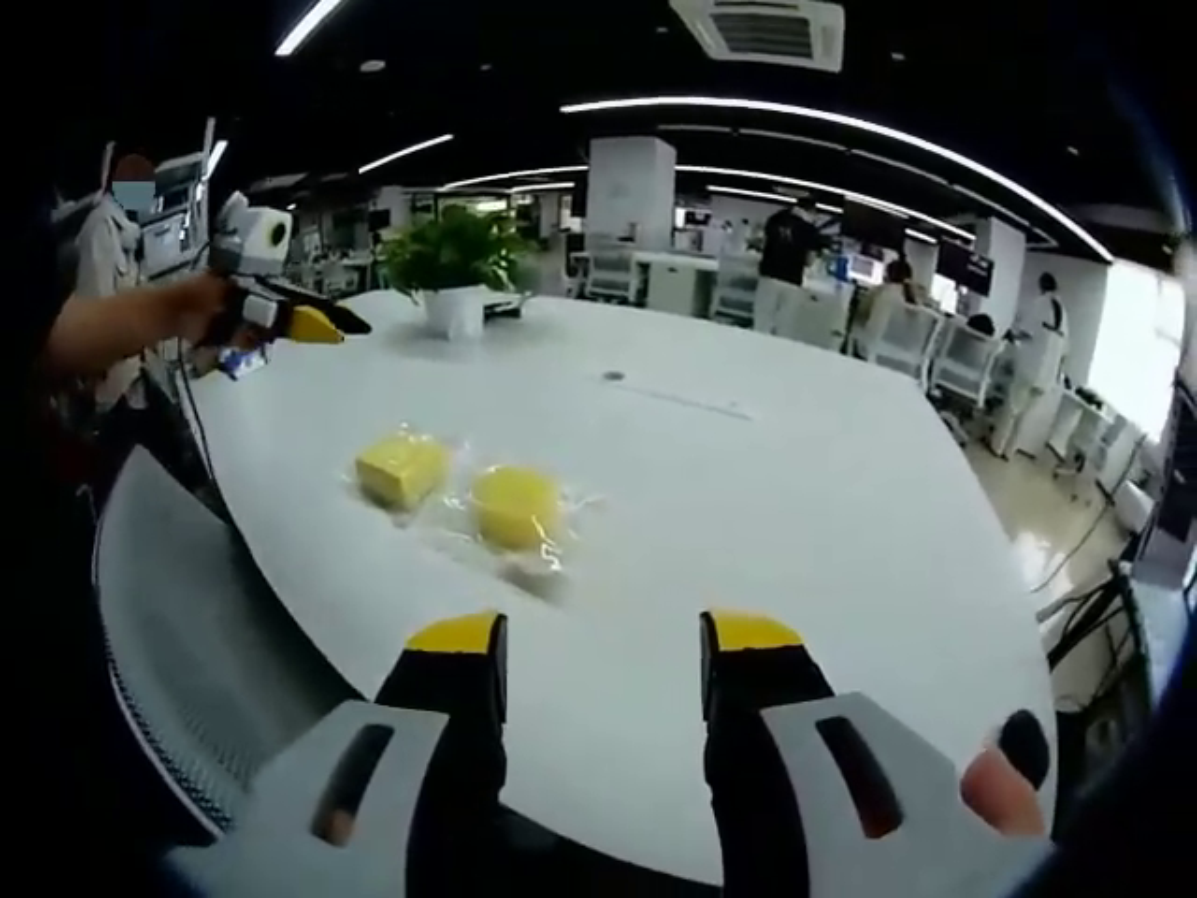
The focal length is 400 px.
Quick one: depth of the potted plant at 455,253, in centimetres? 73.9 centimetres.
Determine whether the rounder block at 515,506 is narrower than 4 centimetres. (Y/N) N.
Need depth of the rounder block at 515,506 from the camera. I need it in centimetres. 33.1 centimetres.
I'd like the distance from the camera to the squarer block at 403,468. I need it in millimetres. 366 millimetres.
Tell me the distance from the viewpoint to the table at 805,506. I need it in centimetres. 39.7 centimetres.
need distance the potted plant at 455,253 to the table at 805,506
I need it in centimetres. 79.7 centimetres.
